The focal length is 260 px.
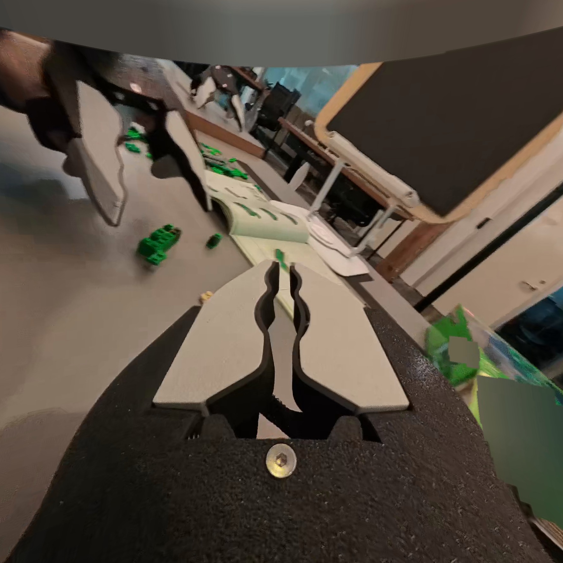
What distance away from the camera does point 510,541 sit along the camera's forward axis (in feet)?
0.14

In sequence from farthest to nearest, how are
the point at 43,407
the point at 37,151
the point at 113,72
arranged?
the point at 37,151 → the point at 113,72 → the point at 43,407

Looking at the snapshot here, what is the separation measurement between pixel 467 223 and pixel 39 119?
3.86m

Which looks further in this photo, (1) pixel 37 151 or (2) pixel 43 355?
(1) pixel 37 151

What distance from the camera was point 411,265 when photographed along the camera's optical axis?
11.652ft

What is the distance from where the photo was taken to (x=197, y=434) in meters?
0.06

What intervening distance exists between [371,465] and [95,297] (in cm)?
19.1

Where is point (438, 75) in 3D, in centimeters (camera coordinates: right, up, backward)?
(26.1, 33.9, -42.5)

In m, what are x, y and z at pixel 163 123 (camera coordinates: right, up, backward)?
(-0.106, 0.141, -0.232)

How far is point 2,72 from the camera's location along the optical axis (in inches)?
7.26

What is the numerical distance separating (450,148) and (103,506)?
1.721ft

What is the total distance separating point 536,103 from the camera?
0.36m

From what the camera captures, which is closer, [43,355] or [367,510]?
[367,510]

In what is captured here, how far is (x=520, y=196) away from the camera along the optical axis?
111.22 inches

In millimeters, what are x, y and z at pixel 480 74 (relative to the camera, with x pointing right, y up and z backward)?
(309, 321, -398)

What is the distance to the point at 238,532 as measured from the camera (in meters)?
0.04

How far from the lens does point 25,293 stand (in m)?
0.15

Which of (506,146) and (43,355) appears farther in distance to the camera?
(506,146)

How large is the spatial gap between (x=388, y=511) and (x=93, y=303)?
0.19 metres

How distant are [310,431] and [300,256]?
0.888 ft

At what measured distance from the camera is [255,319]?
0.09 meters

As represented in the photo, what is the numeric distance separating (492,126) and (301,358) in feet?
1.65

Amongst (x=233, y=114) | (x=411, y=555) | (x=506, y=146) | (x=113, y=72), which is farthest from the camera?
(x=233, y=114)
